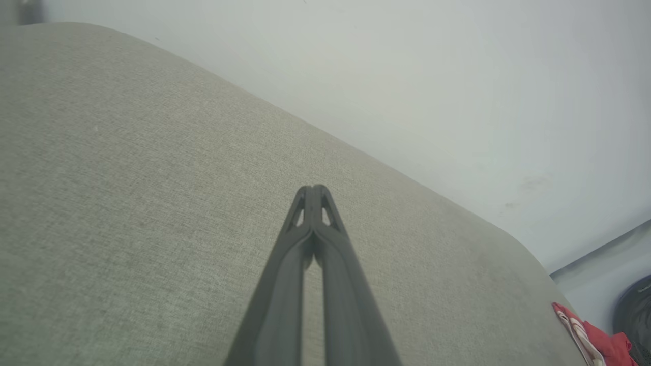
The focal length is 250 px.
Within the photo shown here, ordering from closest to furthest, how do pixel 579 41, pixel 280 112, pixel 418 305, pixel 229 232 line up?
pixel 229 232, pixel 418 305, pixel 280 112, pixel 579 41

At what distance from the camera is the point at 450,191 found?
0.787 m

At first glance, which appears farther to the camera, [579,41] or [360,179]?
[579,41]

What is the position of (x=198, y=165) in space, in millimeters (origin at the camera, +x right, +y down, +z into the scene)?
(-124, -9, 246)

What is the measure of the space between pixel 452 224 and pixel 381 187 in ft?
0.525

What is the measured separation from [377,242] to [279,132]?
0.209 meters

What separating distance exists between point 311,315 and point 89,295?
0.475 ft

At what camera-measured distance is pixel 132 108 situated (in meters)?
0.258

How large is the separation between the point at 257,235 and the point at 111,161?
13.5 cm

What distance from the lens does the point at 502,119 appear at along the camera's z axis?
0.647m

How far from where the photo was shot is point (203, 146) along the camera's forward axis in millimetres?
268

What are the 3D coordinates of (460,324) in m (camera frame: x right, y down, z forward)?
(0.155, 0.170, 0.274)

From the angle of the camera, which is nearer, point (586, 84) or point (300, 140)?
point (300, 140)

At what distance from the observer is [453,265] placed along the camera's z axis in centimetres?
34.7

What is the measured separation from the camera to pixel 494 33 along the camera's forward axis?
53.8 cm

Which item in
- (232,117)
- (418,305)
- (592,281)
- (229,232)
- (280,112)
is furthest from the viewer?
(592,281)

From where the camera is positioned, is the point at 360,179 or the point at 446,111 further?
the point at 446,111

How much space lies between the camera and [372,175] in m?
0.426

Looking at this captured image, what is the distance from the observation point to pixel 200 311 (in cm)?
16.3

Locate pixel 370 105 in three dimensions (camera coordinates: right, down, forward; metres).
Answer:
(0.120, -0.176, 0.640)

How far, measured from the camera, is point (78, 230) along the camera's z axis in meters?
0.157

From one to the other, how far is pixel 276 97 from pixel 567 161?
0.859 metres

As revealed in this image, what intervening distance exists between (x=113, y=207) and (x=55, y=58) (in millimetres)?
228
